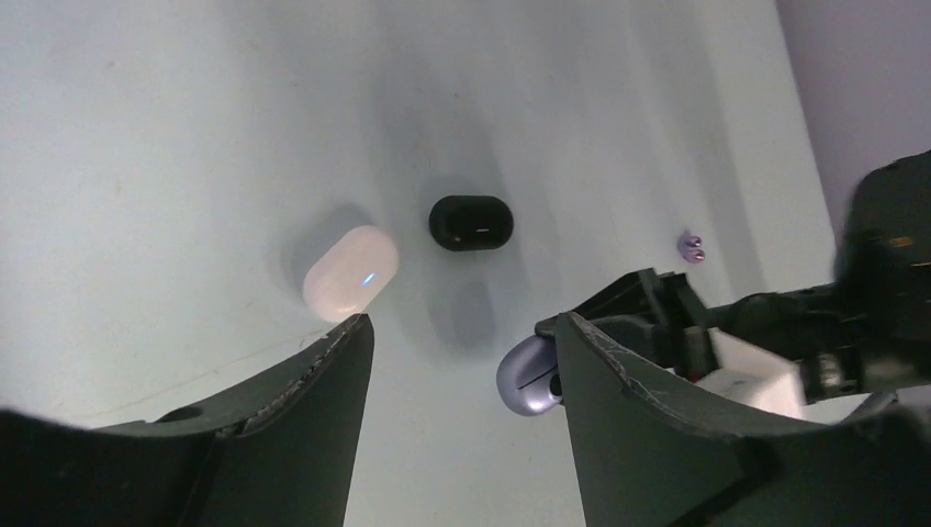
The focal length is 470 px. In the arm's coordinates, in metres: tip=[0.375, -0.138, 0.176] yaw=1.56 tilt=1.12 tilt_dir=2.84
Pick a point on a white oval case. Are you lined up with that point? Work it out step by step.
White oval case: at (351, 272)
Spot straight below the gripper: (330, 336)
Error right in the picture ≈ 0.005 m
Error up in the picture ≈ 0.037 m
Picture right, in the arm's axes = (cos(yaw), sin(yaw)) = (cos(1.56), sin(1.56)) = (0.011, 1.000)
Picture up, in the arm's axes = (-sin(yaw), cos(yaw)) = (-1.000, 0.011)
Move = error right * picture right + error up * picture up = 0.005 * (0.011, 1.000) + 0.037 * (-1.000, 0.011) = (-0.037, 0.005) m
Goal = tip + move = (0.375, -0.138) + (-0.037, 0.005) = (0.338, -0.133) m
Distance to move = sqrt((-0.037)^2 + 0.005^2) = 0.037 m
Lined up (within 0.02 m)? 0.037 >= 0.02, so no
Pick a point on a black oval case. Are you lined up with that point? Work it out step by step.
Black oval case: at (471, 222)
Spot straight below the gripper: (330, 336)
Error right in the picture ≈ 0.088 m
Error up in the picture ≈ 0.078 m
Picture right, in the arm's axes = (cos(yaw), sin(yaw)) = (cos(1.56), sin(1.56)) = (0.011, 1.000)
Picture up, in the arm's axes = (-sin(yaw), cos(yaw)) = (-1.000, 0.011)
Move = error right * picture right + error up * picture up = 0.088 * (0.011, 1.000) + 0.078 * (-1.000, 0.011) = (-0.077, 0.089) m
Goal = tip + move = (0.375, -0.138) + (-0.077, 0.089) = (0.298, -0.049) m
Distance to move = sqrt((-0.077)^2 + 0.089^2) = 0.118 m
Lined up (within 0.02 m)? 0.118 >= 0.02, so no
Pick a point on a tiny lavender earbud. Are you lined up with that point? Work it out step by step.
Tiny lavender earbud: at (691, 247)
Spot straight below the gripper: (330, 336)
Error right in the picture ≈ 0.360 m
Error up in the picture ≈ 0.091 m
Picture right, in the arm's axes = (cos(yaw), sin(yaw)) = (cos(1.56), sin(1.56)) = (0.011, 1.000)
Picture up, in the arm's axes = (-sin(yaw), cos(yaw)) = (-1.000, 0.011)
Move = error right * picture right + error up * picture up = 0.360 * (0.011, 1.000) + 0.091 * (-1.000, 0.011) = (-0.087, 0.361) m
Goal = tip + move = (0.375, -0.138) + (-0.087, 0.361) = (0.288, 0.223) m
Distance to move = sqrt((-0.087)^2 + 0.361^2) = 0.371 m
Lined up (within 0.02 m)? 0.371 >= 0.02, so no
